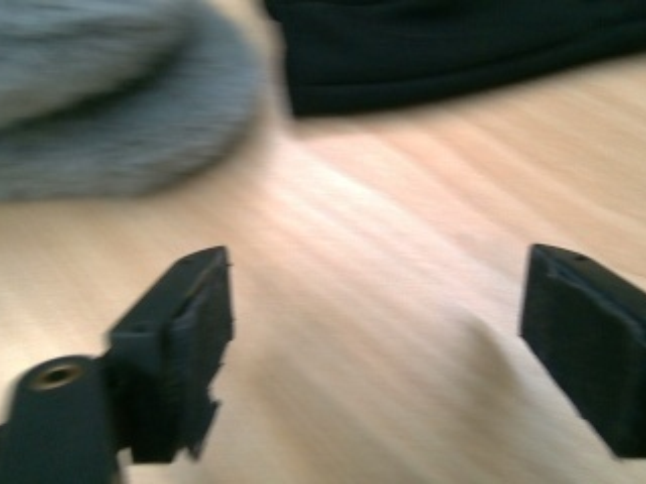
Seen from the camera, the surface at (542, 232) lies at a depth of 12.5 cm.
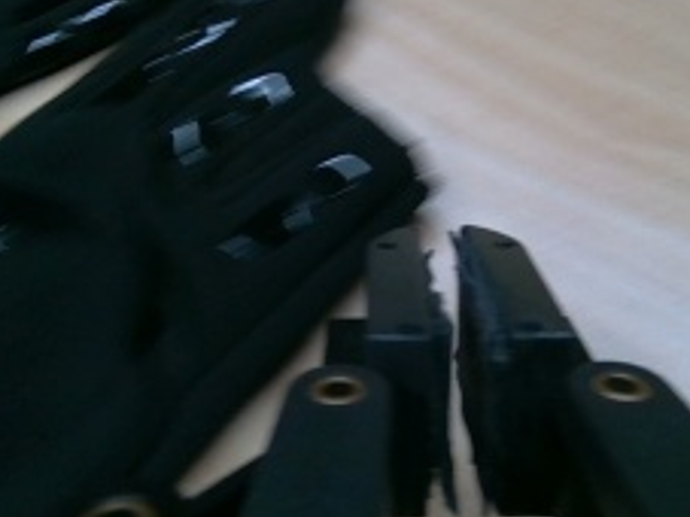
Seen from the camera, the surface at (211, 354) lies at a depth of 13.2 cm.
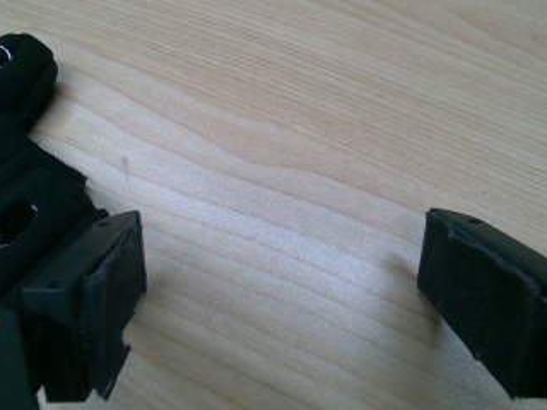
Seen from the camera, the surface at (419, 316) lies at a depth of 10.2 cm.
